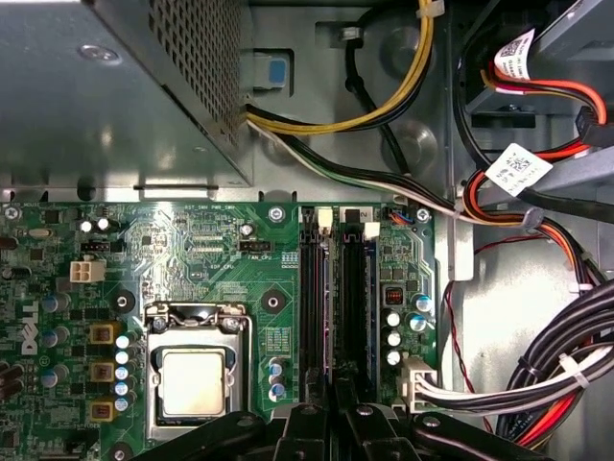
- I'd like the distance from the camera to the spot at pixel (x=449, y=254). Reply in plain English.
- Approximately 7.7 inches.
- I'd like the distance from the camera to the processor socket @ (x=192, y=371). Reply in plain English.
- Approximately 7.1 inches.
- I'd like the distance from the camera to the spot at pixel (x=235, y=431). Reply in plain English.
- Approximately 3.8 inches.
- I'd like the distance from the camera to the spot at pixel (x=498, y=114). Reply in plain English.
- Approximately 7.7 inches.
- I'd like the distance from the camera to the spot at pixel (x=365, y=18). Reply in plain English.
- Approximately 8.0 inches.
